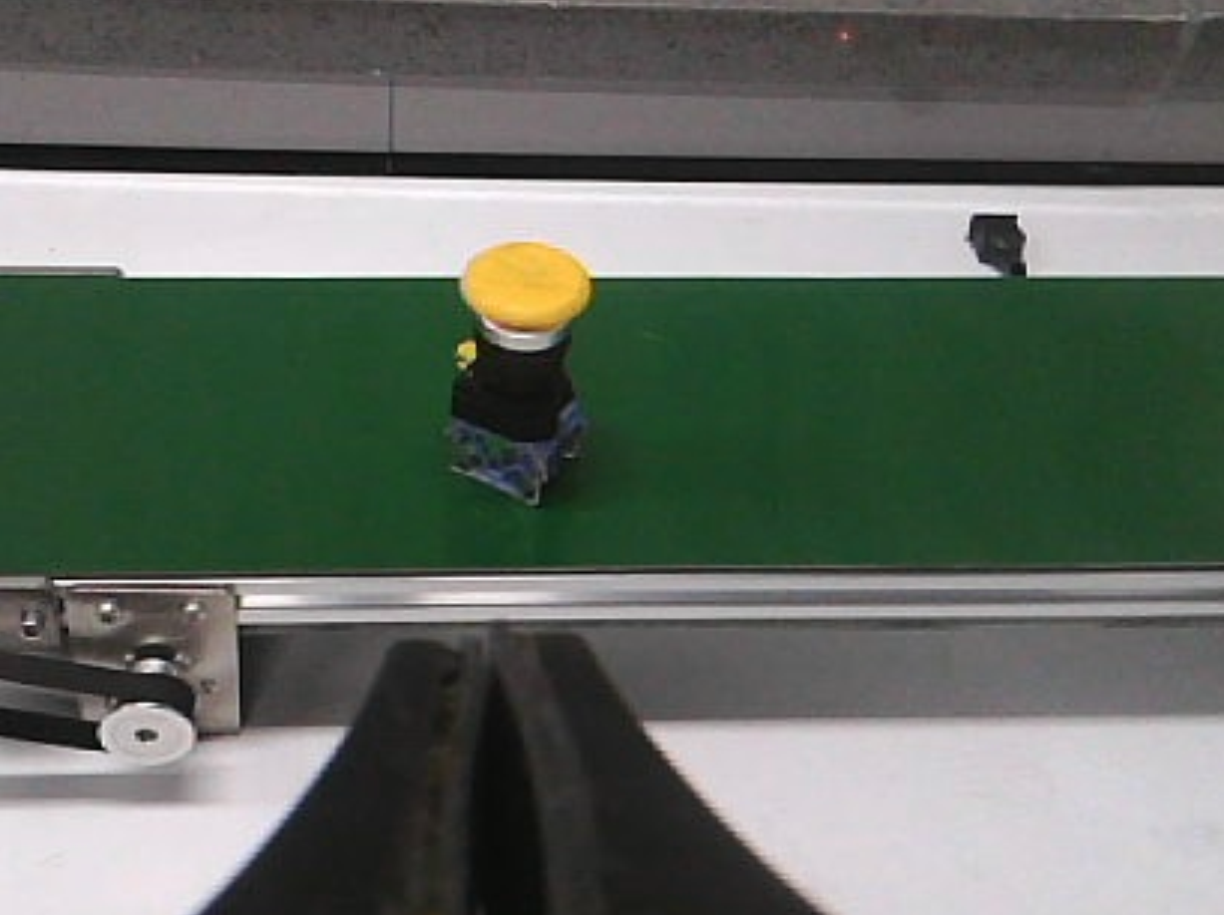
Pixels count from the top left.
The estimated depth of the yellow button near <525, 285> from the camera is 0.424 metres.
To fit around the yellow button near <525, 285>, the fingers should spread 0.037 metres.
